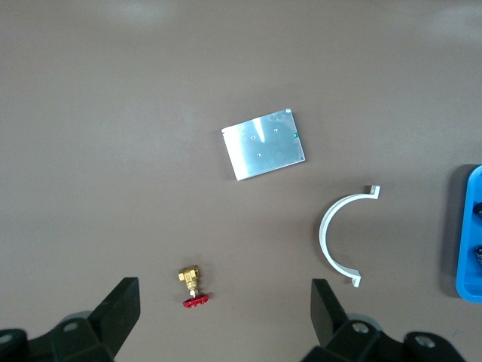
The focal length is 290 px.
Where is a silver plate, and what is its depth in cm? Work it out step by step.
Position in the image: (263, 143)
Endpoints: (228, 155), (298, 134)
Size in pixels = sqrt((298 - 228)^2 + (155 - 134)^2) = 73 px
Actual size: about 13.0 cm
Depth = focal length * actual size / size in pixels = 290 * 13.0 / 73 = 51.6 cm
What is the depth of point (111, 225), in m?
0.594
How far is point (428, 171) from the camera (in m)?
0.559
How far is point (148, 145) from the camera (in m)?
0.577
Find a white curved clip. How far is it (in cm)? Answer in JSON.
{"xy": [352, 273], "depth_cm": 55.8}
